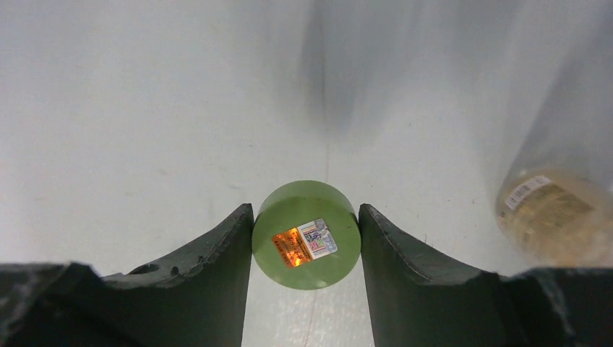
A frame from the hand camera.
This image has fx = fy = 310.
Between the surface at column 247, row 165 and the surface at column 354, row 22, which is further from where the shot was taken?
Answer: The surface at column 247, row 165 is deeper.
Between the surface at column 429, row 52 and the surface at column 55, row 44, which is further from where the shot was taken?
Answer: The surface at column 55, row 44 is deeper.
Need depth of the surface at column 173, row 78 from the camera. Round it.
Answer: Maybe 20 cm.
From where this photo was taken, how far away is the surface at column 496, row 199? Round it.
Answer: 18 cm.
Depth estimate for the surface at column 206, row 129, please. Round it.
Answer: 21 cm or so.
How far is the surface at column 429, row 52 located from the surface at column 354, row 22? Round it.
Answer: They're about 4 cm apart.
